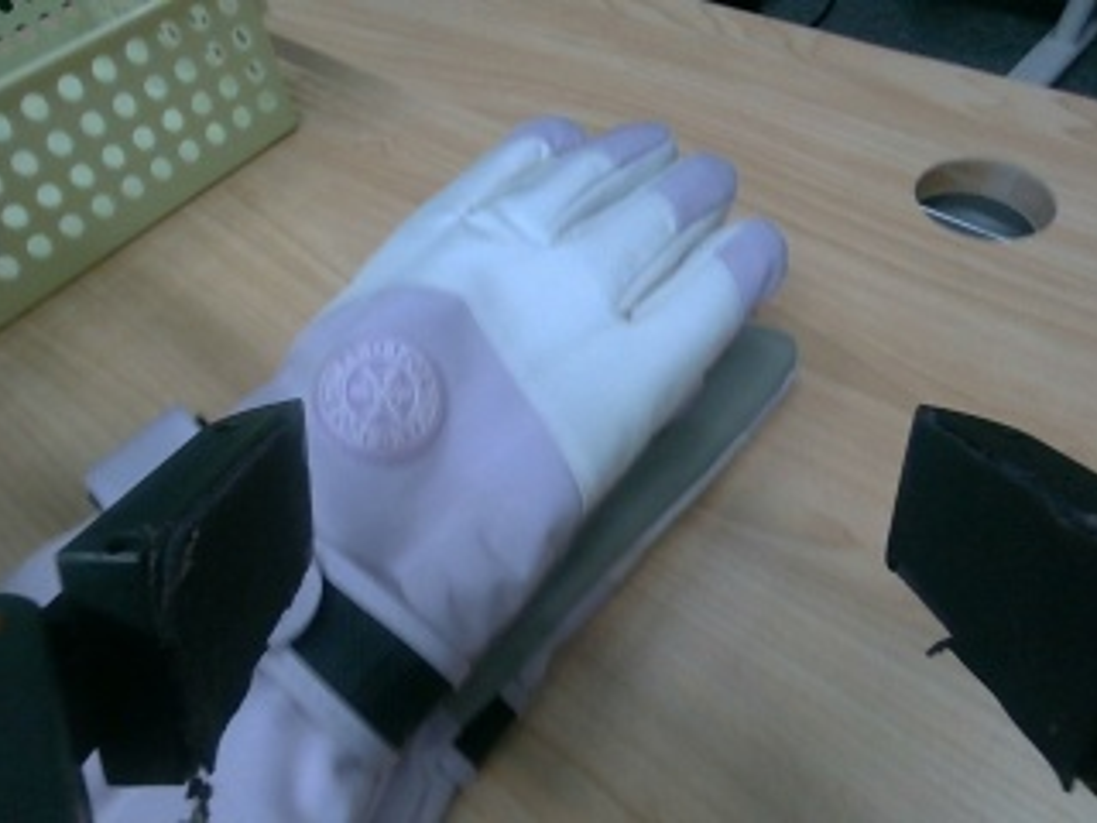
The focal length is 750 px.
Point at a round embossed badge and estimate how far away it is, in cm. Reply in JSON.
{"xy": [382, 396], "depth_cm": 17.0}
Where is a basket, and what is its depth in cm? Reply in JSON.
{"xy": [59, 156], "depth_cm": 28.8}
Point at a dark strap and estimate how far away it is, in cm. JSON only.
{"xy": [361, 660], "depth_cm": 14.2}
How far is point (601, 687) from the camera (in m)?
0.20
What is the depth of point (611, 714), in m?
0.19
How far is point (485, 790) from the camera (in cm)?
18.6
